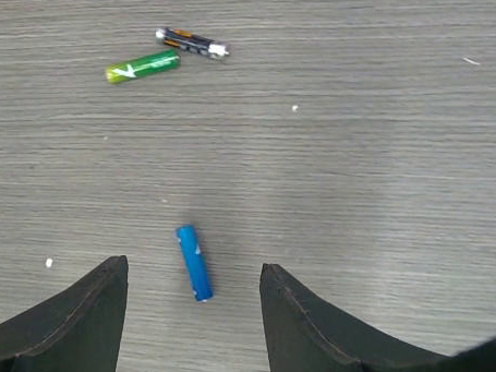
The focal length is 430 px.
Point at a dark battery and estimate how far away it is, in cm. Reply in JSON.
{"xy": [180, 39], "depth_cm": 24.4}
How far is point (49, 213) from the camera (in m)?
0.263
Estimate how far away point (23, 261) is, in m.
0.264
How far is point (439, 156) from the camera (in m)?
0.228
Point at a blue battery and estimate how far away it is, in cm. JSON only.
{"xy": [188, 237], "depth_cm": 23.9}
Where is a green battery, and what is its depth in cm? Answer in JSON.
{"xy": [150, 64], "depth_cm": 24.6}
